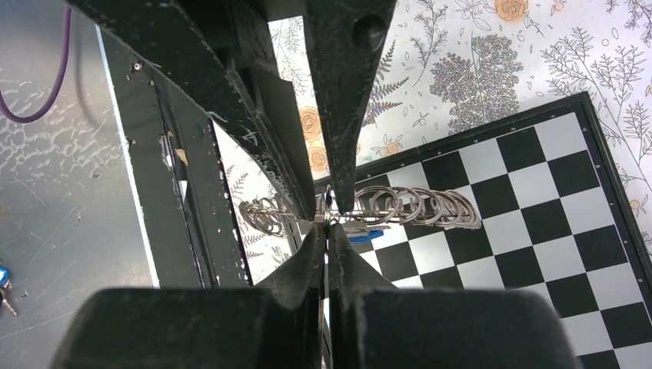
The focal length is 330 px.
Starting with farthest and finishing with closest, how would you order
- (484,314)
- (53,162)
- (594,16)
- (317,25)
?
1. (53,162)
2. (594,16)
3. (317,25)
4. (484,314)

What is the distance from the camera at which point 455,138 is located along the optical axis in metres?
0.324

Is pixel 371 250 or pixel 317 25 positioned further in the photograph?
pixel 371 250

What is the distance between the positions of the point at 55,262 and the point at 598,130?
2.150ft

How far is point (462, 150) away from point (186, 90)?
0.953ft

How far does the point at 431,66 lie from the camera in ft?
1.141

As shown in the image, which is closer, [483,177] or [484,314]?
[484,314]

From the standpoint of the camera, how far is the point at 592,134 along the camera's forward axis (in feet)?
0.978

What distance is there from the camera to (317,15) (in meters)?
0.068

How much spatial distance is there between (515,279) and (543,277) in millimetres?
25

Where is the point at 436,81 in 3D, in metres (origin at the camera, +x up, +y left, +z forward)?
(0.111, -0.112, 0.347)

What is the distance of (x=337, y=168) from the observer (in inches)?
4.36

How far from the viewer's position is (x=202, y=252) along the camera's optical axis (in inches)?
15.88

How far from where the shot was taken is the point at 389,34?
357 millimetres

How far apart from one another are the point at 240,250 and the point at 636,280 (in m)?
0.391

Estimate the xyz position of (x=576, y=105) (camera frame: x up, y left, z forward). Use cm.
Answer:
(7.6, -22.6, 30.1)

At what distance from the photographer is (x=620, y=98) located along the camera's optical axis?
12.25 inches
